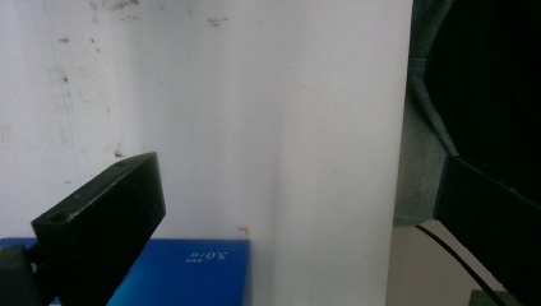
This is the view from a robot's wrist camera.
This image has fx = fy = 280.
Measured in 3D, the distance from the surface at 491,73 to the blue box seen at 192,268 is 34 centimeters.
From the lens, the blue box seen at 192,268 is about 23 centimeters away.
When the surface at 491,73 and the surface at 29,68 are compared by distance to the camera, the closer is the surface at 29,68.
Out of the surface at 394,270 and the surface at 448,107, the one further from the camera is the surface at 394,270.
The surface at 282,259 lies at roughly 28 centimeters from the camera.
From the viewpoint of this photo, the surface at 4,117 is 24 centimeters away.
